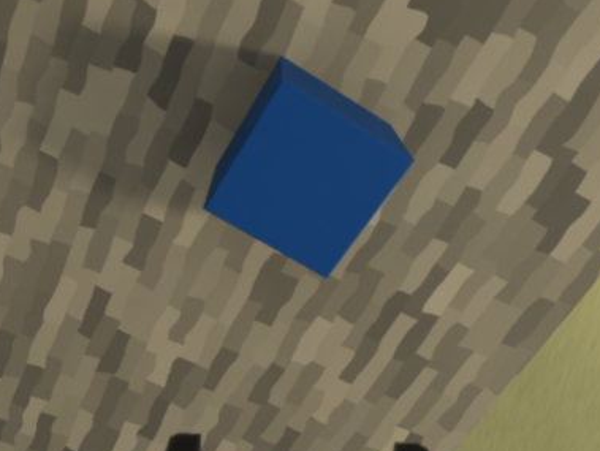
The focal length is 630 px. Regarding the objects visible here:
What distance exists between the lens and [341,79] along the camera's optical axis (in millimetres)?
271

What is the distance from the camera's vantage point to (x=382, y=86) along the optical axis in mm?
272

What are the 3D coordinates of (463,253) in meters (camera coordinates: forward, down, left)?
(0.303, 0.014, -0.076)

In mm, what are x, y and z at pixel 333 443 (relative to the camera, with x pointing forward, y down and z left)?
(346, 122, -18)

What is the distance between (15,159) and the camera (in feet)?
0.912

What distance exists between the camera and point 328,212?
9.19 inches

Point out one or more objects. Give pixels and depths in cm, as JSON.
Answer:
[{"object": "cube", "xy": [306, 170], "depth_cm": 22.7}]

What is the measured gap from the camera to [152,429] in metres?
0.339

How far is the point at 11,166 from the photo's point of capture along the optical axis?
0.916 feet

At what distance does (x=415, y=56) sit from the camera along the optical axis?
0.268 metres

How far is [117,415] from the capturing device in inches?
13.19
